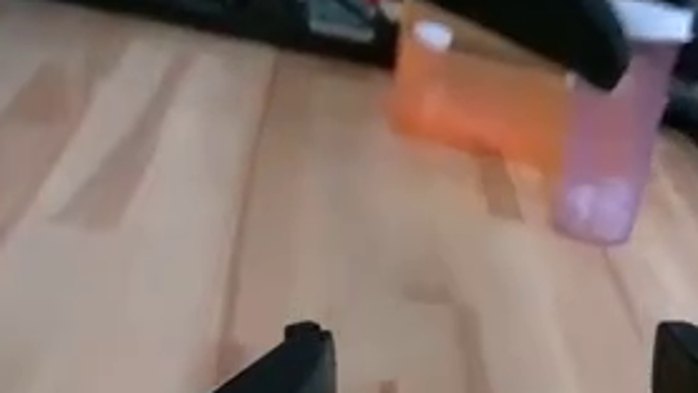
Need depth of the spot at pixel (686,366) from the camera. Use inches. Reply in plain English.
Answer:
The estimated depth of the spot at pixel (686,366) from the camera is 3.5 in.
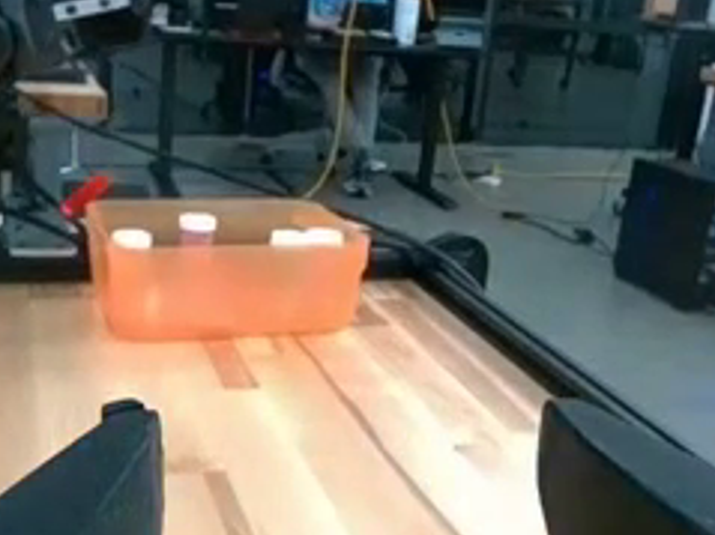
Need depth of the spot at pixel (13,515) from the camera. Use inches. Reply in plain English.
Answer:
The estimated depth of the spot at pixel (13,515) from the camera is 3.0 in.
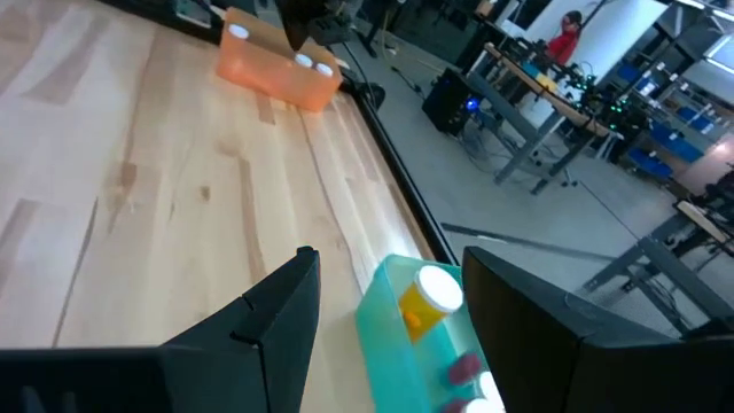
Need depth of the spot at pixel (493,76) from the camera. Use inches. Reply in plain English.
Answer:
The estimated depth of the spot at pixel (493,76) from the camera is 143.4 in.
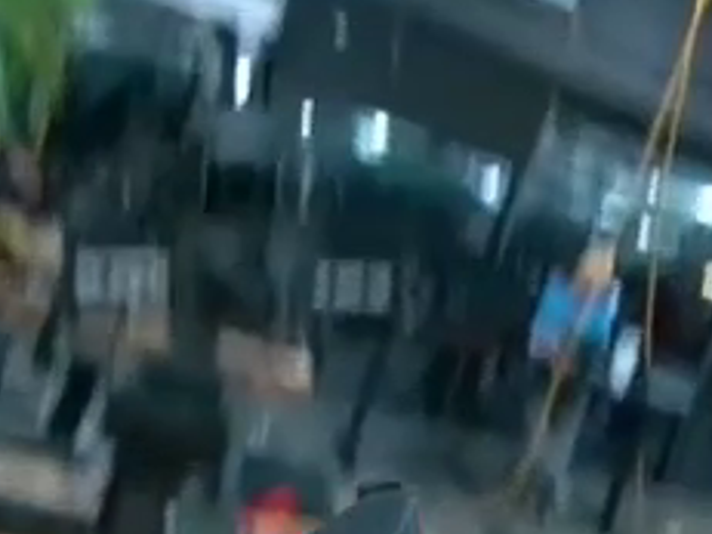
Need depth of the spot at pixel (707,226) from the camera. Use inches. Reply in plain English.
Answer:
The estimated depth of the spot at pixel (707,226) from the camera is 178.3 in.
